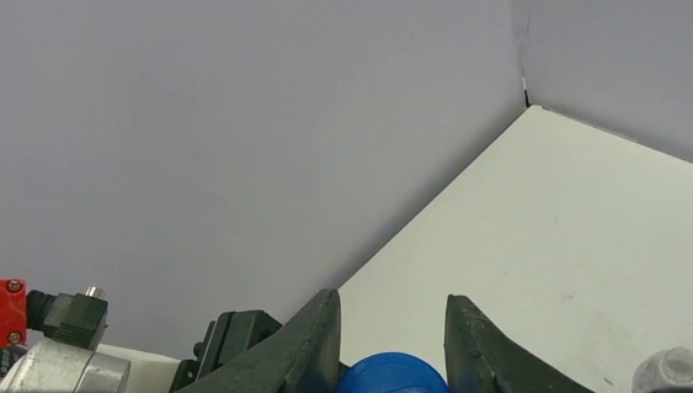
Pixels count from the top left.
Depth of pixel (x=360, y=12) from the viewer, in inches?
26 in.

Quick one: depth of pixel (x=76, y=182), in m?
0.56 m.

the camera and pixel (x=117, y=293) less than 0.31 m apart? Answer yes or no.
No.

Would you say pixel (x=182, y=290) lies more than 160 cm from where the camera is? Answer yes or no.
No.

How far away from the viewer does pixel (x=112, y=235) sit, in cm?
60 cm.

